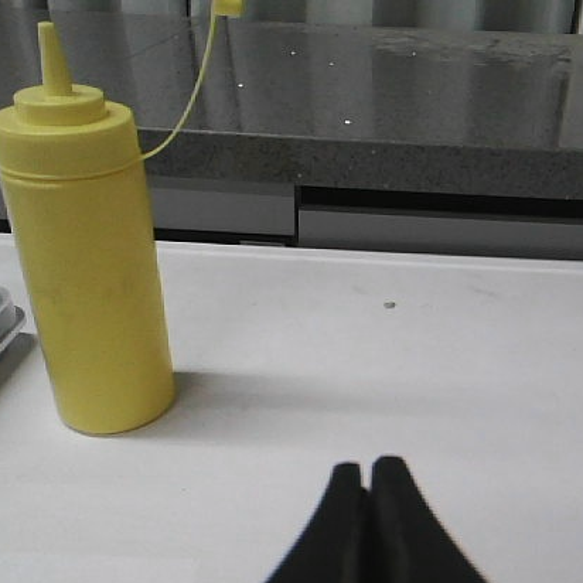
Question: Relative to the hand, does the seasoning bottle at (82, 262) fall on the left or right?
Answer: left

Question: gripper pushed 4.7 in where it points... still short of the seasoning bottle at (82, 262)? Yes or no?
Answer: yes

